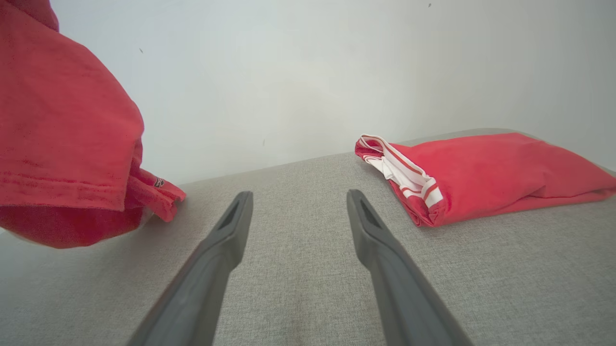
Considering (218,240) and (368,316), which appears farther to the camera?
(368,316)

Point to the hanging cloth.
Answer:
(63,134)

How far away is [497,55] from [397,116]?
0.732ft

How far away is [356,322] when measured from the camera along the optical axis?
16.2cm

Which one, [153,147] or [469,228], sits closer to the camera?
[469,228]

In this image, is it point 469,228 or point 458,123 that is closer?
point 469,228

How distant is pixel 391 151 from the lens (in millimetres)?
282

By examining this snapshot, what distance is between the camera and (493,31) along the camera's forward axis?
0.442m

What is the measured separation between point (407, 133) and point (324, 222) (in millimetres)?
396

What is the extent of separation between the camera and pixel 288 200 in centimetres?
29.9

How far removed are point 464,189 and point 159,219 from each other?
36.4cm

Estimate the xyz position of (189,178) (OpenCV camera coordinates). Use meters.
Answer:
(-0.304, -0.034, 0.600)

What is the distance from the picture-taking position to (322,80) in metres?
0.489

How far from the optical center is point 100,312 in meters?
0.207

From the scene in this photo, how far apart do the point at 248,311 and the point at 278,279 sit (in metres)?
0.034

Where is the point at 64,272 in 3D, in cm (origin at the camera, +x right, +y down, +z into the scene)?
(-28.7, 9.6, 26.4)

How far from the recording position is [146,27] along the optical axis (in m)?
0.444

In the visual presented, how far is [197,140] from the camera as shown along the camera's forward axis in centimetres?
55.2
